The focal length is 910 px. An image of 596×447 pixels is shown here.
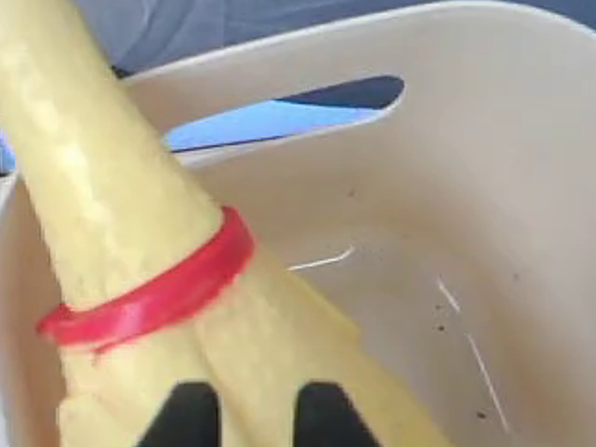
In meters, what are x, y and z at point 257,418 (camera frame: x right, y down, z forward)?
(-0.009, 0.041, 0.194)

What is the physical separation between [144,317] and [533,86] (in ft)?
0.446

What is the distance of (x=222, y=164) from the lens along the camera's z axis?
0.279 meters

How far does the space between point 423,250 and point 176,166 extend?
171 mm

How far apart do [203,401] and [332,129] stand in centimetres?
18.3

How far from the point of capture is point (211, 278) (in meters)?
0.194

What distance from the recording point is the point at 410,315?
352 millimetres

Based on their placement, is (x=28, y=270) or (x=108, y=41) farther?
(x=108, y=41)

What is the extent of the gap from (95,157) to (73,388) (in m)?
0.052

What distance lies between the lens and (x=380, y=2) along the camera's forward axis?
0.552 meters

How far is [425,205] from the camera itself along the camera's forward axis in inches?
12.81

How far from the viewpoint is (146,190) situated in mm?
191

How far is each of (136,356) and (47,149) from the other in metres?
0.047

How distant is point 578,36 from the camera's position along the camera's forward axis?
24.4cm

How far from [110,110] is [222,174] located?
98mm

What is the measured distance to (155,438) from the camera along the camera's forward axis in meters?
0.098

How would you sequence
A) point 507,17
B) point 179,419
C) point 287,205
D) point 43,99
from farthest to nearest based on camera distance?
1. point 287,205
2. point 507,17
3. point 43,99
4. point 179,419

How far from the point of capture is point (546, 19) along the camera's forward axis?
0.800 ft

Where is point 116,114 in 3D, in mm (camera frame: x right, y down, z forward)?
(-38, -23, 189)

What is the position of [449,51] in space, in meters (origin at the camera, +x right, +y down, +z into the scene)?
(0.042, -0.047, 0.254)

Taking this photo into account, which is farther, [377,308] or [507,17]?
[377,308]

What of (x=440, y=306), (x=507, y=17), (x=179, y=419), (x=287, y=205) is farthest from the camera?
(x=440, y=306)

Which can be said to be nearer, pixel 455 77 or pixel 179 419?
pixel 179 419
